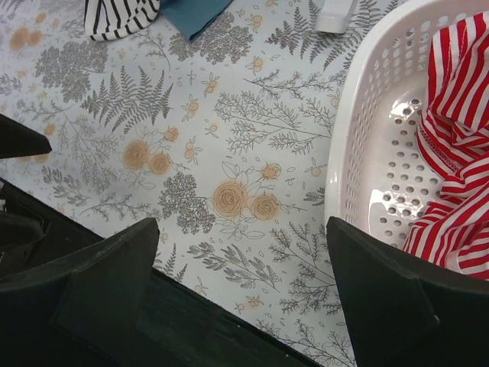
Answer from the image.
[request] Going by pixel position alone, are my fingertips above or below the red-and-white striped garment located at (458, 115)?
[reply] below
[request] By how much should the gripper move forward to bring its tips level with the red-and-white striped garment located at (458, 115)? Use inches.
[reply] 4 inches
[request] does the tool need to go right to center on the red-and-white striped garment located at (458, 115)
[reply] yes
